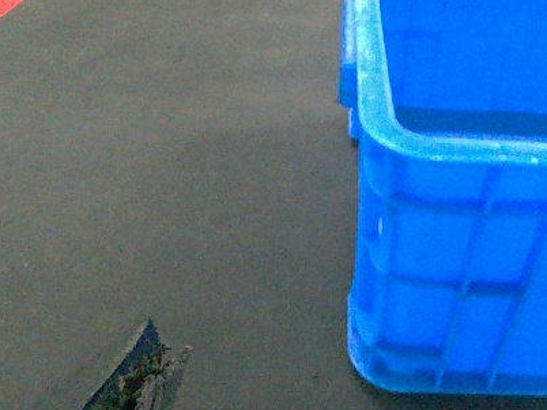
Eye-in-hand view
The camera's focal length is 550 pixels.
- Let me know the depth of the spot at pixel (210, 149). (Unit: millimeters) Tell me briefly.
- About 523 millimeters.
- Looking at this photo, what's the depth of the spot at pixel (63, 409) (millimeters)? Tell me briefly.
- 78 millimeters.
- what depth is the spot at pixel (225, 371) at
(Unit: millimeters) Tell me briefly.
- It's roughly 333 millimeters from the lens.
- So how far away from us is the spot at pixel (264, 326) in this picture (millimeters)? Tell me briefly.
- I'd say 355 millimeters.
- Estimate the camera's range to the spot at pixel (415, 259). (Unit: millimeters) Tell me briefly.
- Approximately 245 millimeters.
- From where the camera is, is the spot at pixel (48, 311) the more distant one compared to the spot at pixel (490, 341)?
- Yes.
